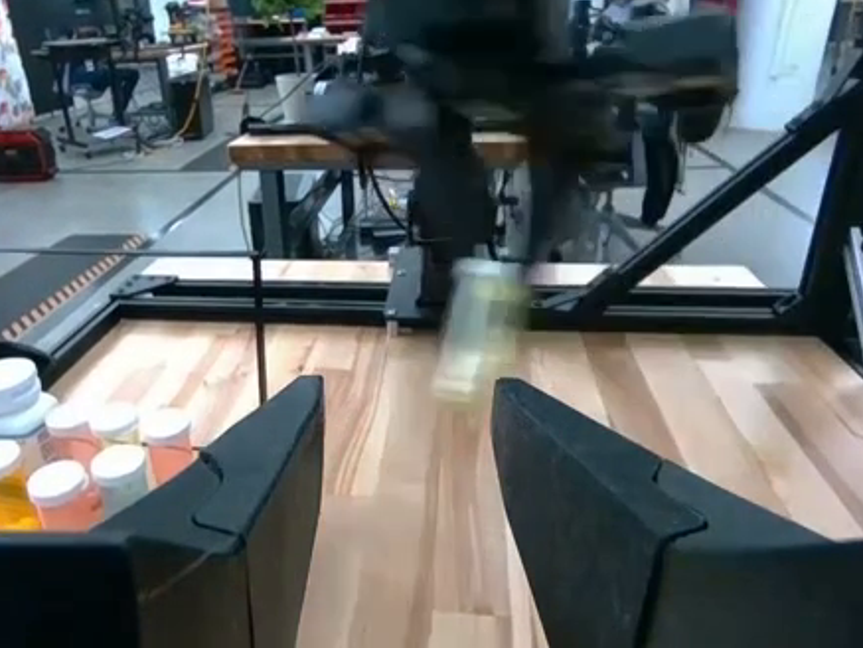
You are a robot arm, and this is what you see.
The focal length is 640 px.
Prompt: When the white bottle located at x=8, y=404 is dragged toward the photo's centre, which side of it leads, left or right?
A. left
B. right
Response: B

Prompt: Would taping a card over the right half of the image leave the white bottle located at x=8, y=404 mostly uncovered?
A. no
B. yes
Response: B

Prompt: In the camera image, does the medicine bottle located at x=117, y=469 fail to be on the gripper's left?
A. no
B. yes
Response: A

